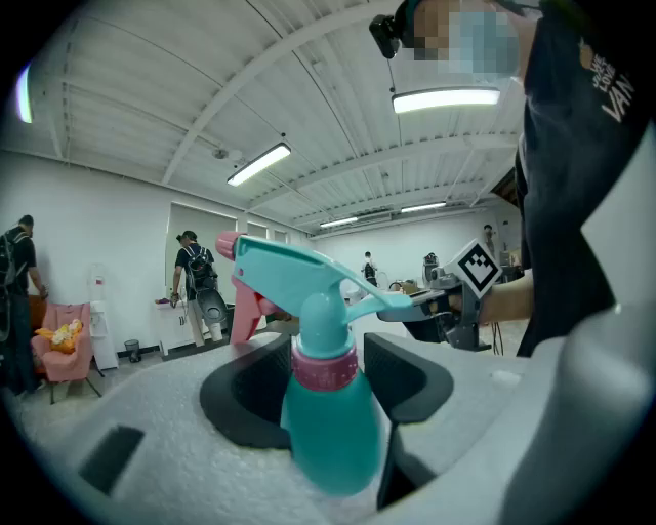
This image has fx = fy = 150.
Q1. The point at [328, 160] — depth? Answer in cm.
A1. Approximately 235.3 cm

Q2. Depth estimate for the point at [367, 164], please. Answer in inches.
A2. Approximately 88.5 in

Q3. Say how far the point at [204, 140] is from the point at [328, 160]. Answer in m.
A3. Approximately 1.909 m

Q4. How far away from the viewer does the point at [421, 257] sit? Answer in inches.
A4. Approximately 177.8 in

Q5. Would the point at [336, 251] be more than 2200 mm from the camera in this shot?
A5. Yes

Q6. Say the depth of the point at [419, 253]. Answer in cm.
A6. Approximately 454.1 cm

